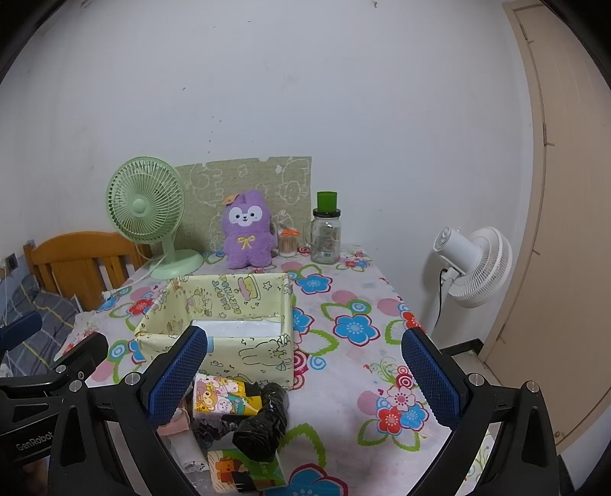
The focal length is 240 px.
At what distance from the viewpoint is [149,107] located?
50.9 centimetres

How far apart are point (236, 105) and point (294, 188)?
0.314 m

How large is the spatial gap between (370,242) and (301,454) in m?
0.680

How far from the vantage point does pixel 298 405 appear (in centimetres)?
25.6

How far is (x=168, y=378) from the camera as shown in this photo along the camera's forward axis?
0.219 feet

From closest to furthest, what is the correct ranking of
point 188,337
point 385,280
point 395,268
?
point 188,337, point 385,280, point 395,268

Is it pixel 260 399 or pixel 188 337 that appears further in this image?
pixel 260 399

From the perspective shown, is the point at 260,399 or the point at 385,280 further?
the point at 385,280

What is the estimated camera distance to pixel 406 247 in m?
0.789

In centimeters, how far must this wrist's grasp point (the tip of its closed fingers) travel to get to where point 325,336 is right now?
26.5

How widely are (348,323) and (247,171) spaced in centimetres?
50.8

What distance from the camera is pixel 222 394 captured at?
212mm

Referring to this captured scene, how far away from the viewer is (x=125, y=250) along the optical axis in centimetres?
64.8

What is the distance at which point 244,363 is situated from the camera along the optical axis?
242 mm

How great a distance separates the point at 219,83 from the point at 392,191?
64.5cm

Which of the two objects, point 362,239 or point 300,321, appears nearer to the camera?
point 300,321

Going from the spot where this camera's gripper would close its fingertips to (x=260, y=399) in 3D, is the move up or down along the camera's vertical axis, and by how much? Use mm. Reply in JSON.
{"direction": "down", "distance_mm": 115}

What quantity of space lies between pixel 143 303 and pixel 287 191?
19.80 inches

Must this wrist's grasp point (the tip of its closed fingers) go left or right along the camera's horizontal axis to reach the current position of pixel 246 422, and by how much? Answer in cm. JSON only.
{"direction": "left", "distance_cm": 5.2}

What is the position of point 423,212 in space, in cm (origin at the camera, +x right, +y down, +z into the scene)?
(42.1, -17.2, 74.0)

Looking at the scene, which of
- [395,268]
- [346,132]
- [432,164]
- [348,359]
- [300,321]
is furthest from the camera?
[395,268]

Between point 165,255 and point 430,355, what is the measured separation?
655 millimetres

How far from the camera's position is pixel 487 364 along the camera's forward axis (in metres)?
0.992

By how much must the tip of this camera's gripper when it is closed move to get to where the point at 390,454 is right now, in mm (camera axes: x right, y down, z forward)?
(94, 177, 51)

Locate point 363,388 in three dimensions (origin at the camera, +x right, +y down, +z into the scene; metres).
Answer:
(0.080, 0.170, 0.274)

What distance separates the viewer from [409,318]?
40.6 centimetres

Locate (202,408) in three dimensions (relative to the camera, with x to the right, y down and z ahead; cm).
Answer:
(-10.5, 15.3, 19.4)
